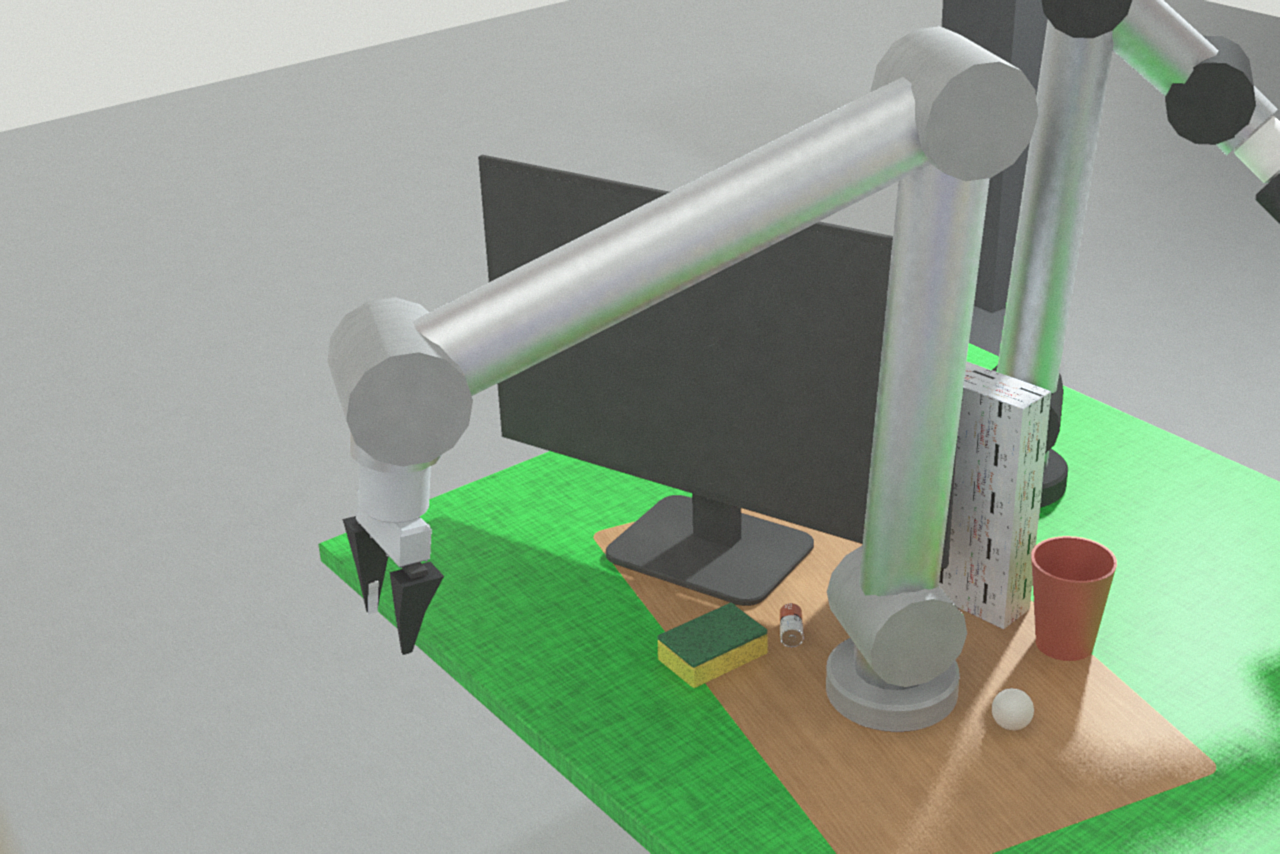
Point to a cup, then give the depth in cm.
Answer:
[1069, 601], 181.0 cm

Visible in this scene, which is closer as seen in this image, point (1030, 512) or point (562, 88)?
point (1030, 512)

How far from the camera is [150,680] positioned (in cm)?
295.8

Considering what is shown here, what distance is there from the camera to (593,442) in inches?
82.61

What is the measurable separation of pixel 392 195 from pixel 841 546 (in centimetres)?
317.2

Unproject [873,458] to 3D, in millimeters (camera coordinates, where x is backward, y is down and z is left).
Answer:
(-1677, 31, -232)

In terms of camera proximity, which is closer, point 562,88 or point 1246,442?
point 1246,442

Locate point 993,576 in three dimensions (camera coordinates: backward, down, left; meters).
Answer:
(-1.895, 0.168, -0.398)

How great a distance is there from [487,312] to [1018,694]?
2.337 ft

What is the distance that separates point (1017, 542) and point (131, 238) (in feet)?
11.450

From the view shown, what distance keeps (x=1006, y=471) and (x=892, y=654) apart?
0.833 feet

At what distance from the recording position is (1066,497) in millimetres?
2158

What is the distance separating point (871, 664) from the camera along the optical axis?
1723 millimetres

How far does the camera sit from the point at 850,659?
1819 mm

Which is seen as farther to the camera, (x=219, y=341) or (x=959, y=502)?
(x=219, y=341)

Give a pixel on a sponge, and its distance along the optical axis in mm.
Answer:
[712,644], 1852 mm

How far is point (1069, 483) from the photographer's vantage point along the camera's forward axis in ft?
7.177

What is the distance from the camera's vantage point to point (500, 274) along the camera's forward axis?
6.762 ft

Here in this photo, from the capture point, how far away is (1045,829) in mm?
1630
